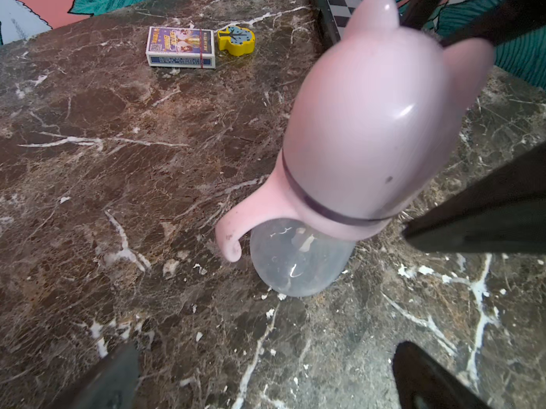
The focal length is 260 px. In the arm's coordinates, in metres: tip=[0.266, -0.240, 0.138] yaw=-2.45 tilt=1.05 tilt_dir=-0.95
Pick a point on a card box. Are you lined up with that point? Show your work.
Card box: pixel (180, 53)
Where the gripper would land if lowered vertically: (242, 372)
Gap right in the image: about -0.094 m
Gap up in the image: about 0.336 m
Image right, in the arm's axes = (cos(yaw), sin(yaw)) = (cos(-2.45), sin(-2.45)) = (-0.770, -0.638)
Image up, in the arm's axes = (-sin(yaw), cos(yaw)) = (0.638, -0.770)
Move = gap right * image right + gap up * image up = -0.094 * (-0.770, -0.638) + 0.336 * (0.638, -0.770) = (0.287, -0.199) m
Goal = tip + move = (0.266, -0.240) + (0.287, -0.199) = (0.553, -0.439) m
Length of the move = sqrt(0.287^2 + (-0.199)^2) = 0.349 m
Lined up (within 0.02 m)? 0.349 >= 0.02, so no
